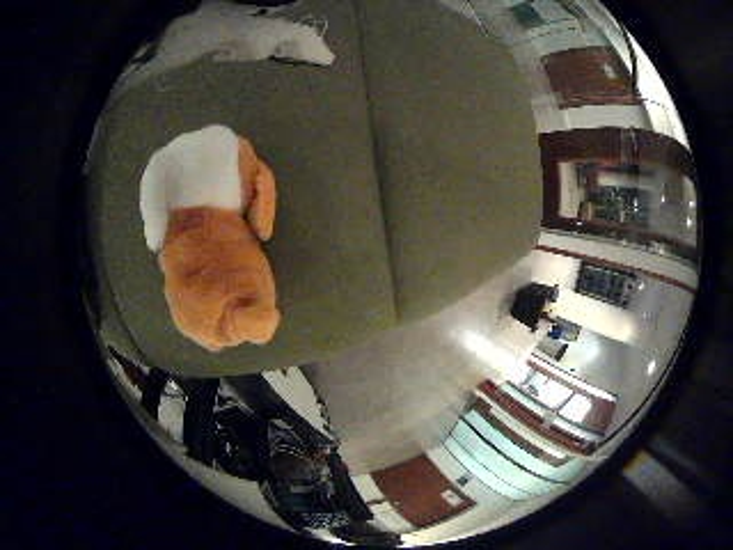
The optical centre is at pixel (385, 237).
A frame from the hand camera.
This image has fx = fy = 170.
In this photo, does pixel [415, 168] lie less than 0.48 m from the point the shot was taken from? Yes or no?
Yes
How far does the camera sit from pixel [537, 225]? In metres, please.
0.431 m
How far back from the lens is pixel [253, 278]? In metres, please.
0.095 m
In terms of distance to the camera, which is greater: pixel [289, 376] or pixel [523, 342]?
Pixel [523, 342]
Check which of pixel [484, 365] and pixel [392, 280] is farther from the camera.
Pixel [484, 365]
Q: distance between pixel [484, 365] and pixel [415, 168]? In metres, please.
2.204 m
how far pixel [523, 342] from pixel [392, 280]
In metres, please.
2.905 m
